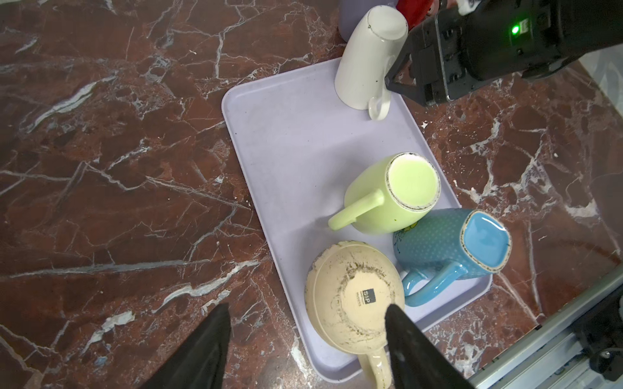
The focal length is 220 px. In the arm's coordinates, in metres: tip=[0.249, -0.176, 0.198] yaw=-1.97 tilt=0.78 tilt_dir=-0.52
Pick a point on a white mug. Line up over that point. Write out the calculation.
White mug: at (381, 30)
Going straight down, the gripper lands at: (289, 286)
Error right in the image ≈ 0.096 m
Error up in the image ≈ 0.269 m
Image right, in the arm's axes = (cos(yaw), sin(yaw)) = (cos(-1.97), sin(-1.97)) = (-0.389, -0.921)
Image up, in the arm's axes = (-sin(yaw), cos(yaw)) = (0.921, -0.389)
Move = error right × image right + error up × image up = 0.096 × (-0.389, -0.921) + 0.269 × (0.921, -0.389) = (0.210, -0.193) m
New position = tip + move = (0.249, -0.176) + (0.210, -0.193) = (0.459, -0.369) m
Distance to move = √(0.210² + (-0.193)²) = 0.285 m
Lined up to begin with (within 0.02 m)? 0.285 ≥ 0.02, so no
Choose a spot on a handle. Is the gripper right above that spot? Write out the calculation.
Handle: at (347, 216)
Going straight down, the gripper lands at: (289, 286)
Error right in the image ≈ 0.058 m
Error up in the image ≈ 0.070 m
Image right, in the arm's axes = (cos(yaw), sin(yaw)) = (cos(-1.97), sin(-1.97)) = (-0.389, -0.921)
Image up, in the arm's axes = (-sin(yaw), cos(yaw)) = (0.921, -0.389)
Move = error right × image right + error up × image up = 0.058 × (-0.389, -0.921) + 0.070 × (0.921, -0.389) = (0.042, -0.081) m
New position = tip + move = (0.249, -0.176) + (0.042, -0.081) = (0.291, -0.257) m
Distance to move = √(0.042² + (-0.081)²) = 0.091 m
Lined up (within 0.02 m)? 0.091 ≥ 0.02, so no
